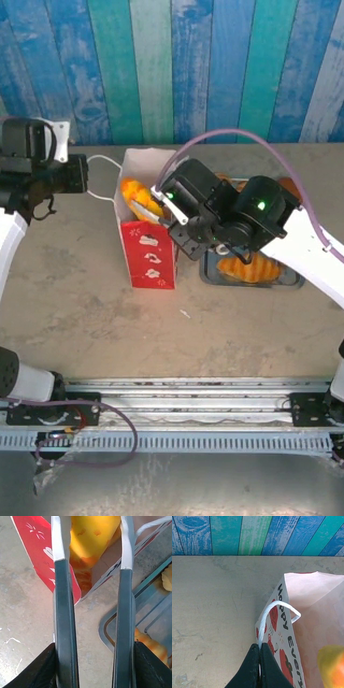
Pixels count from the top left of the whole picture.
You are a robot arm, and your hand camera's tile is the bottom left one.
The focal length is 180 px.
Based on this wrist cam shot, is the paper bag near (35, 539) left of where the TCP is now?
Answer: Yes.
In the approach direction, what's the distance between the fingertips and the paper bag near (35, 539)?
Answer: 124mm.
